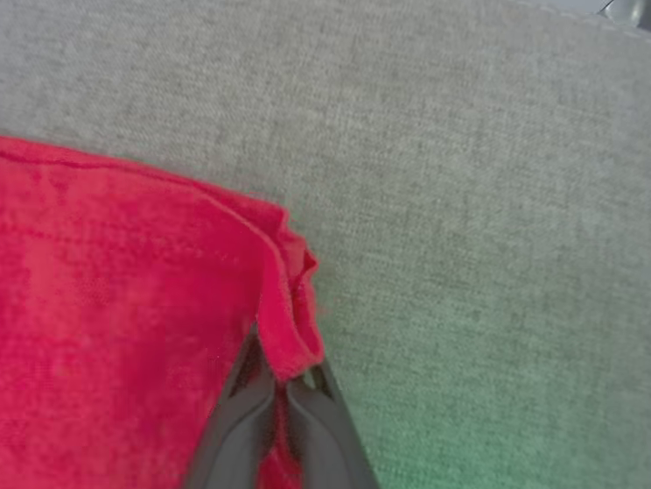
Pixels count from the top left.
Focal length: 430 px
The point at (493, 287) is at a depth of 136 millimetres.
In the real scene, the point at (480, 209) and the point at (595, 371) are separated by 57 millimetres, point to point.
The distance of the point at (493, 287) from the point at (407, 297) is about 27 millimetres.
The point at (286, 101) sits 138 millimetres from the camera.
Measured point to point, the point at (241, 162) and the point at (193, 67) are 36 millimetres apart.
From where the picture was taken, the point at (480, 209) is about 140 millimetres away.
